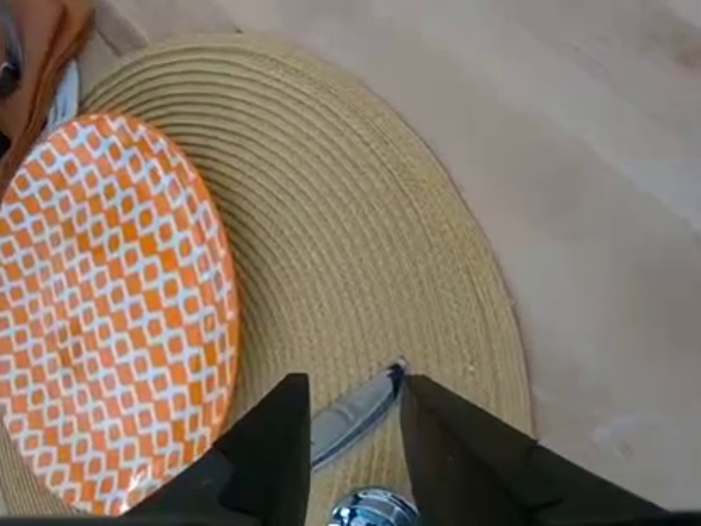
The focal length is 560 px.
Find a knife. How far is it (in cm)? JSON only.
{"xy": [343, 423], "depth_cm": 23.3}
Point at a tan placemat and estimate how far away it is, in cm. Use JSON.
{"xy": [370, 282], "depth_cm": 22.6}
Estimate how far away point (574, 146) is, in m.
0.185
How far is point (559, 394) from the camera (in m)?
0.188
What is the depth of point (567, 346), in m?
0.187
